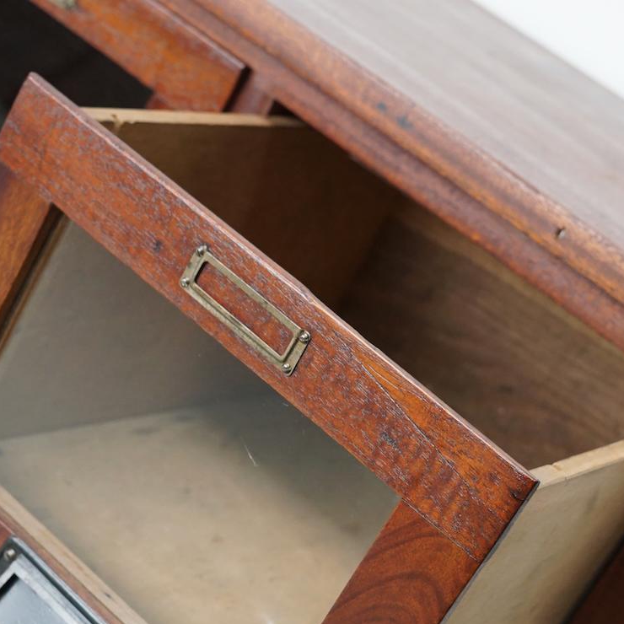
The length of the brass label holder is what in m? Number only.
Answer:
0.060
What is the distance between the camera and the glass pane seen at 169,477 in m? Number only.
Answer:
1.044
What is the distance between the camera and the brass label holder in m? Number only.
Answer:
0.883
